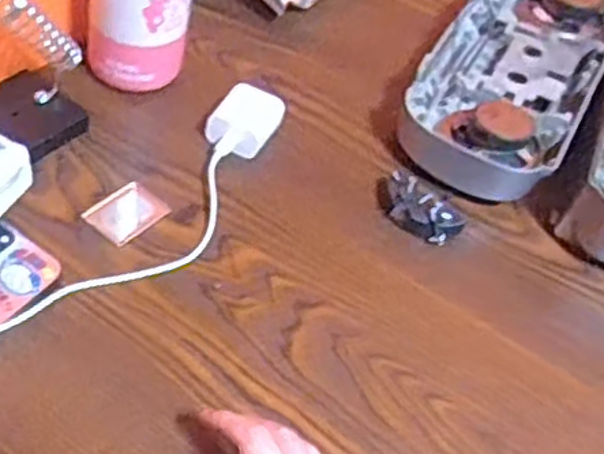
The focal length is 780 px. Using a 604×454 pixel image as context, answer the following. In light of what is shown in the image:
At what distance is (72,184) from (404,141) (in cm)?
24.5

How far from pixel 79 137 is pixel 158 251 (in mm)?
116

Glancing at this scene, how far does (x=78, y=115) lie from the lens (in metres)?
0.555

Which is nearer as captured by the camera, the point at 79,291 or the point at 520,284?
the point at 79,291

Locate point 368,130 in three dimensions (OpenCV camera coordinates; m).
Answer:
(0.046, -0.071, 0.637)

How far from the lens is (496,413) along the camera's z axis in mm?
487

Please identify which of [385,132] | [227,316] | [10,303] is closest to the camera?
[10,303]

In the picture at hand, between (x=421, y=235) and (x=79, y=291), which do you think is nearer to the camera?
(x=79, y=291)

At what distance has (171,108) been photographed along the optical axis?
597 millimetres

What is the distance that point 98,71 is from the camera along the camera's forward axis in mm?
593

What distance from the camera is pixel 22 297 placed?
1.440ft

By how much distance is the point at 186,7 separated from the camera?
572 millimetres

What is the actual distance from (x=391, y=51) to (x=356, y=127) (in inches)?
4.03

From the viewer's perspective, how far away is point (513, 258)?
58.4 centimetres

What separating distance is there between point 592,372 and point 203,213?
0.265 metres

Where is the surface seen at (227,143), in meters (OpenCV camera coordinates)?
(-0.055, -0.058, 0.568)

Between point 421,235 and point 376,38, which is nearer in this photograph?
point 421,235

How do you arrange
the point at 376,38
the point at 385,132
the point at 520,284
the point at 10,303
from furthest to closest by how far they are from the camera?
1. the point at 376,38
2. the point at 385,132
3. the point at 520,284
4. the point at 10,303

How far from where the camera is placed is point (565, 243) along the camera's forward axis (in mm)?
599

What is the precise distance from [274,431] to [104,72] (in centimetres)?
32.4

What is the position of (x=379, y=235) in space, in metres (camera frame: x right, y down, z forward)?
(0.050, 0.008, 0.567)

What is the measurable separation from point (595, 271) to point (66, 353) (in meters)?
0.368

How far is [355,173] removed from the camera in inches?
23.77
